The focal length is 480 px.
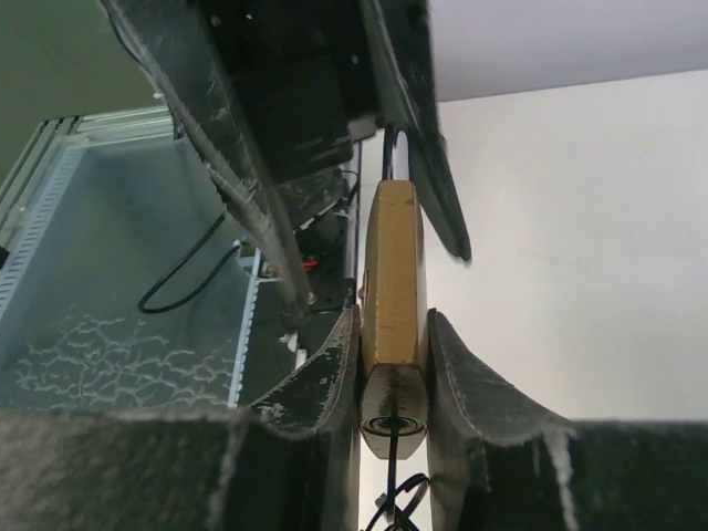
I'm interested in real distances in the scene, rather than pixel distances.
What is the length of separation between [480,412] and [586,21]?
758 millimetres

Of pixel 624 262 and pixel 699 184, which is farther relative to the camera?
pixel 699 184

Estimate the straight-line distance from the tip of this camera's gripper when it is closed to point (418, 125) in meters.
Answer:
0.063

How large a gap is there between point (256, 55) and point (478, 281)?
403 millimetres

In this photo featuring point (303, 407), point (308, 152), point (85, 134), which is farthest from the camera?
point (85, 134)

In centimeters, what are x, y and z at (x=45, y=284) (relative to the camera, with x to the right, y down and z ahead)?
(-40.5, 2.6, 67.2)

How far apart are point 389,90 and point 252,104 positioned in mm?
54

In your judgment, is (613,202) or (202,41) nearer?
(202,41)

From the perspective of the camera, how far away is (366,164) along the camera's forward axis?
67.1 centimetres

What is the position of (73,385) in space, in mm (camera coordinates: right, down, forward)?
(-315, 136, 570)

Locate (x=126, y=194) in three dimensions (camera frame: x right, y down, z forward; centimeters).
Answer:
(-33.6, -10.6, 74.6)

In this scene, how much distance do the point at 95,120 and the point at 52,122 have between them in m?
0.092

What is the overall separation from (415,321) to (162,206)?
0.687m

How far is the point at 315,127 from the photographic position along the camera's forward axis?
0.195 metres

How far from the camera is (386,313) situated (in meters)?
0.097

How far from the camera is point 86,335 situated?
60.6 cm

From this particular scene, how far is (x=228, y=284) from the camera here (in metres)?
0.601

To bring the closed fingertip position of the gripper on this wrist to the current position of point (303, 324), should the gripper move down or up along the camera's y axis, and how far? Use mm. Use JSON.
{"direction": "down", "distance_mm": 49}

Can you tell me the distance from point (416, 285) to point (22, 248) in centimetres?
78.8

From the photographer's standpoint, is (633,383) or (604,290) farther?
(604,290)

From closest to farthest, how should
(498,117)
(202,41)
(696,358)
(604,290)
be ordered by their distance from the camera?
(202,41) < (696,358) < (604,290) < (498,117)

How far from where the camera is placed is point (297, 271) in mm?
155

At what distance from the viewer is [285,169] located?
0.667 ft

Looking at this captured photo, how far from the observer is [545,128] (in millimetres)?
634

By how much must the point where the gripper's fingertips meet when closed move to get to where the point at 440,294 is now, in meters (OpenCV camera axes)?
(0.084, 0.016, 0.381)

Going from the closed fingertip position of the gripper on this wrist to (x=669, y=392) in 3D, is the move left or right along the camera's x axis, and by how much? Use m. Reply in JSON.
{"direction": "right", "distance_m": 0.281}

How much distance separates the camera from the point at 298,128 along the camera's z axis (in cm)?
19.4
